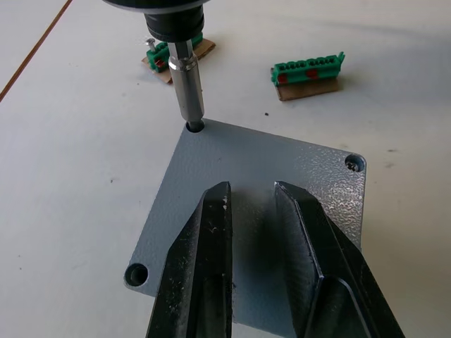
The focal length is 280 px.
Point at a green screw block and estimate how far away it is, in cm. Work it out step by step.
Position in the image: (326, 67)
Opposite edges: (271, 76), (341, 64)
Size in the image = √((341 − 271)² + (76 − 64)²) = 71 px
Actual size ≈ 4.7 cm
Distance = focal length × actual size ÷ size in the image = 280 × 4.7 ÷ 71 = 18.5 cm
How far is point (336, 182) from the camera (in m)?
0.103
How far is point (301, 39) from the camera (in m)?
0.216
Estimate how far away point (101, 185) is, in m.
0.164
